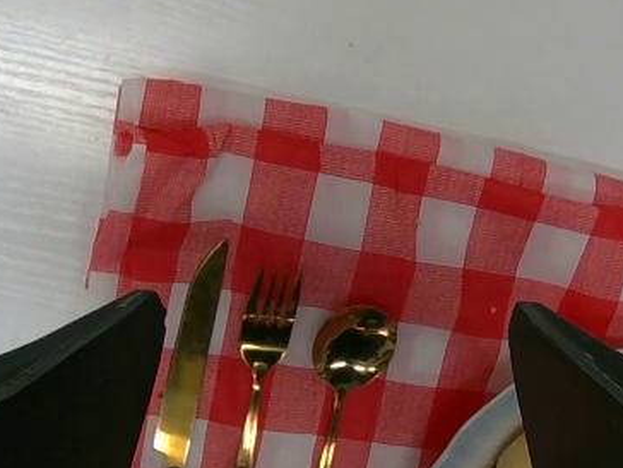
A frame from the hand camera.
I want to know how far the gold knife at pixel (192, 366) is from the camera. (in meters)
approx. 0.31 m
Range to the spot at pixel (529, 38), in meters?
approx. 0.32 m
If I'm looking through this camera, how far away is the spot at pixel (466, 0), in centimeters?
approx. 31 cm
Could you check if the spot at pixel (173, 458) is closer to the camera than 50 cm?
yes
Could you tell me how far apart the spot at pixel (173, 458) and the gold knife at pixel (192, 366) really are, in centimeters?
approx. 5 cm
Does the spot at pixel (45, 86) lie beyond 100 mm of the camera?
yes
